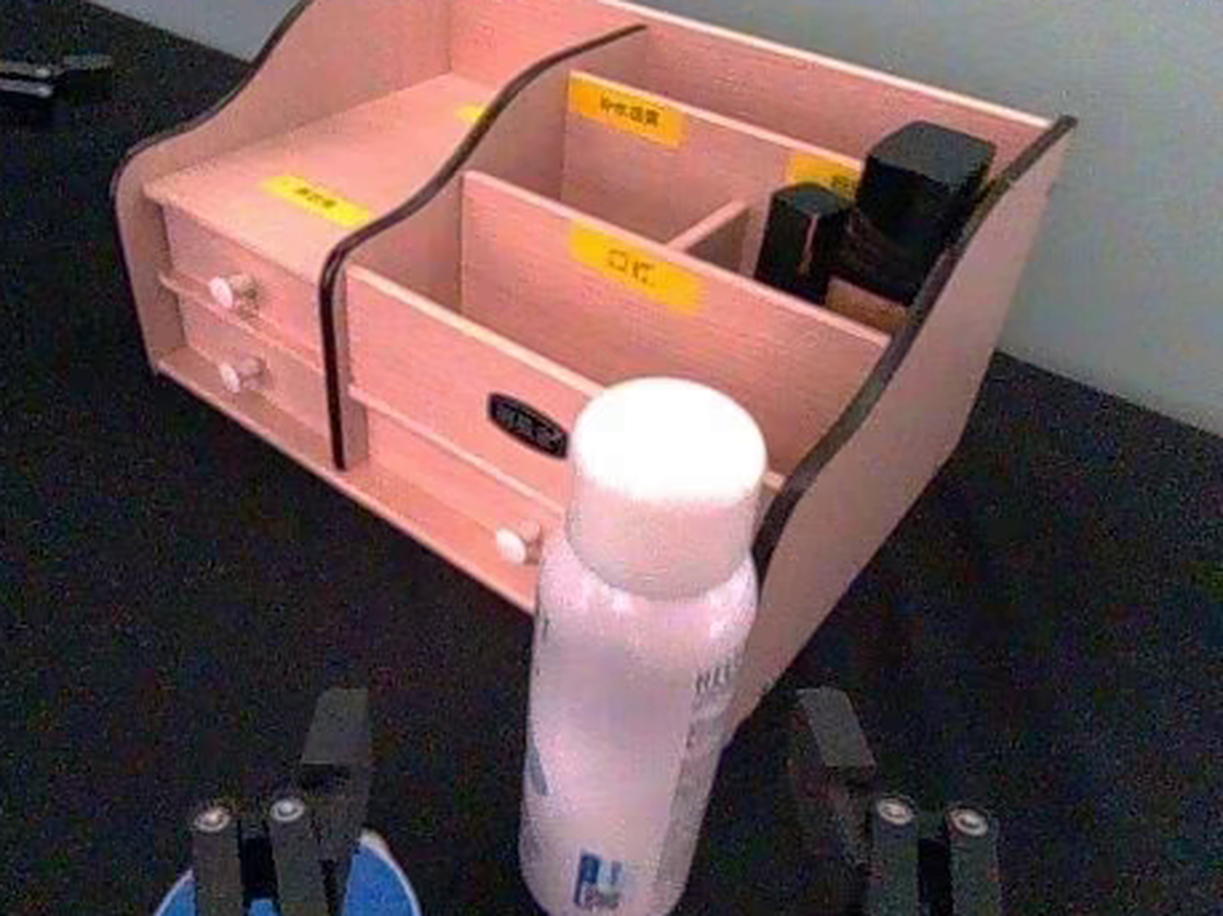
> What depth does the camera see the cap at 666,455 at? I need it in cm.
18.5
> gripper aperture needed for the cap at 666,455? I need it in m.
0.033
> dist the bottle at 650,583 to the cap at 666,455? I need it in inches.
1.0
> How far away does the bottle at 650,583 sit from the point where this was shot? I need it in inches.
7.5
